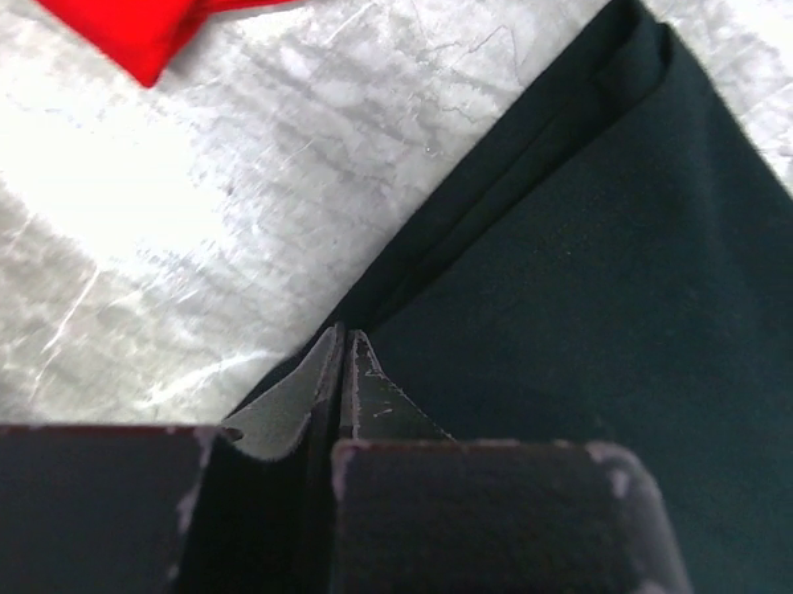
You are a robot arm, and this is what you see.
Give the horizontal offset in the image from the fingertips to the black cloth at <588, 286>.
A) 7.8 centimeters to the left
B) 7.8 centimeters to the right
B
